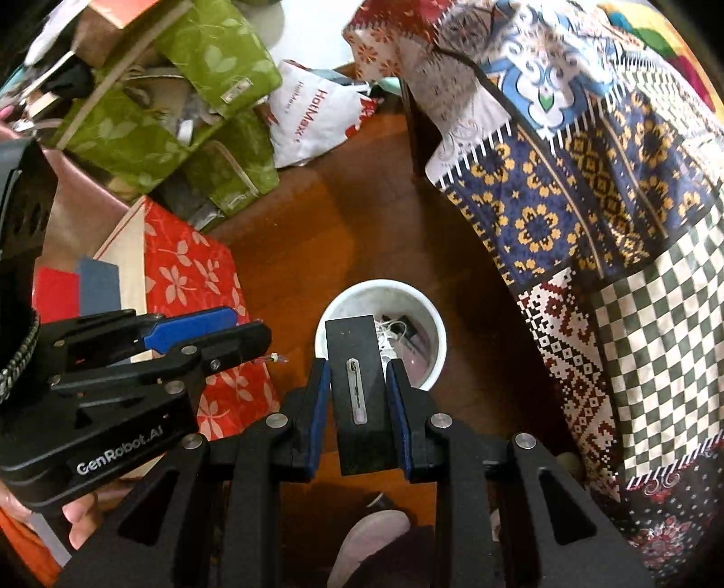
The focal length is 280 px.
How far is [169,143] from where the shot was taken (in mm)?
387

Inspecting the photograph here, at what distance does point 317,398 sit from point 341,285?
1.750ft

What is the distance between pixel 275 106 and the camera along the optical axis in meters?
0.62

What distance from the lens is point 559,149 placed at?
0.14 metres

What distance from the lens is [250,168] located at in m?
0.64

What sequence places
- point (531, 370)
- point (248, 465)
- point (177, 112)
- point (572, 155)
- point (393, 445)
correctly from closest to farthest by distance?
1. point (248, 465)
2. point (393, 445)
3. point (572, 155)
4. point (177, 112)
5. point (531, 370)

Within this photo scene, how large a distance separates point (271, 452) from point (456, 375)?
54.1 centimetres

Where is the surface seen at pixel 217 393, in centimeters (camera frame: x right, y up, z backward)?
(-22.0, -15.3, -39.8)

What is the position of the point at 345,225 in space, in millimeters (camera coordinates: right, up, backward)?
(-21, 176, -656)

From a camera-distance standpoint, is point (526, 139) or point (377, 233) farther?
point (377, 233)

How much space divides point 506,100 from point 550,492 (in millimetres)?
227

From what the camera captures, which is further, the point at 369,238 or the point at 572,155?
the point at 369,238

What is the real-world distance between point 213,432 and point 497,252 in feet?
1.41

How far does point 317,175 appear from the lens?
71.3 centimetres

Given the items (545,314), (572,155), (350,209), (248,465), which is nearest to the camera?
(248,465)

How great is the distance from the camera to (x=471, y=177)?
19.4cm

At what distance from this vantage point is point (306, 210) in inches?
27.02

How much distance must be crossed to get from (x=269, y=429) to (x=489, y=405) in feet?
1.87

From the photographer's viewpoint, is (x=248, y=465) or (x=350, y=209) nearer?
(x=248, y=465)

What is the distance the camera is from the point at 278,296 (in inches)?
25.13

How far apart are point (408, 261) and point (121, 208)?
661 millimetres

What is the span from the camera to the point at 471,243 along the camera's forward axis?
0.59 m

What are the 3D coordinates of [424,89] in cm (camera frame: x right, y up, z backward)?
(8.6, 25.4, -26.1)
